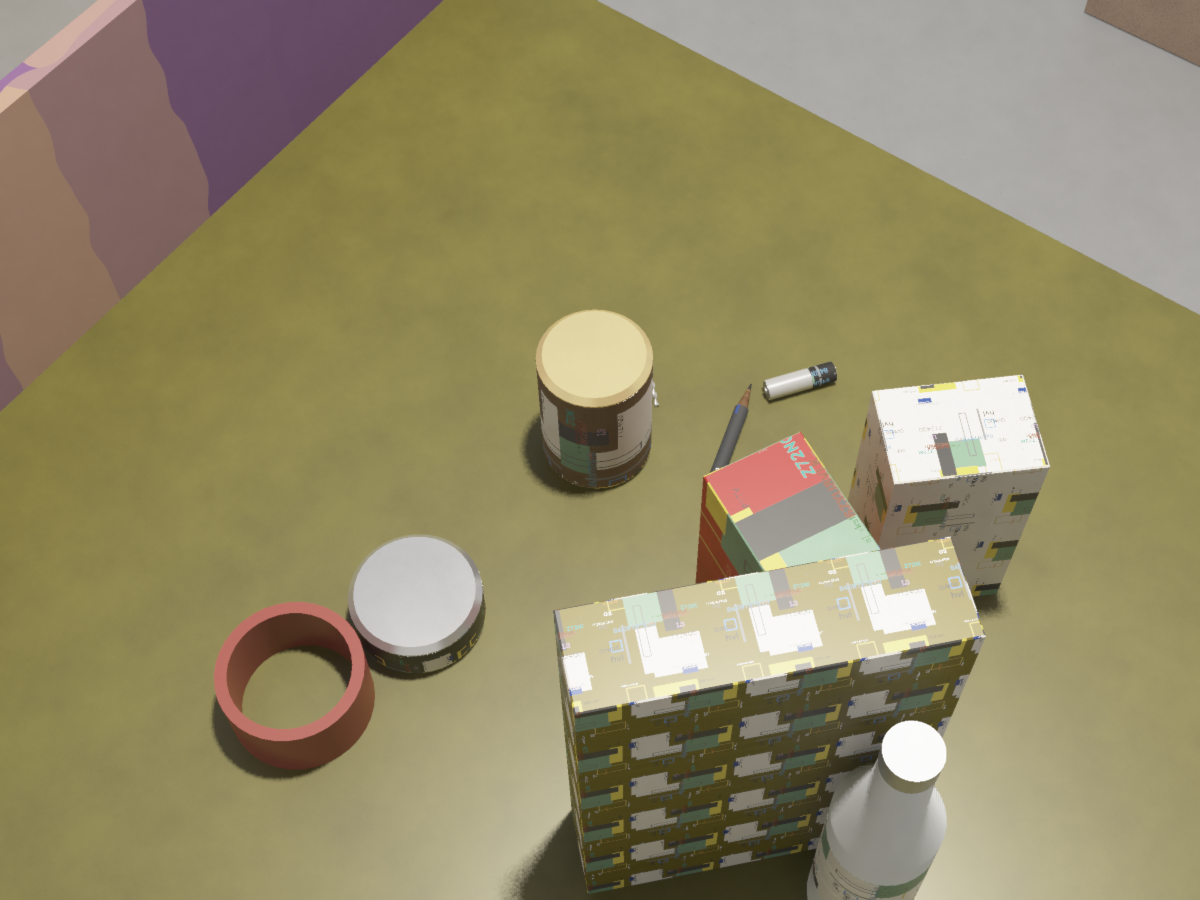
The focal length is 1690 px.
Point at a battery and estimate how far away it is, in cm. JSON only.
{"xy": [799, 380], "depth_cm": 116.2}
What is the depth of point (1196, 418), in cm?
115.7
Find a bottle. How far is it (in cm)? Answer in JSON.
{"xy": [883, 822], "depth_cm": 83.7}
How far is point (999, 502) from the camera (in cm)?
98.1
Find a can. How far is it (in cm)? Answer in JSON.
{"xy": [595, 397], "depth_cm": 104.3}
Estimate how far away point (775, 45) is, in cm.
229.4
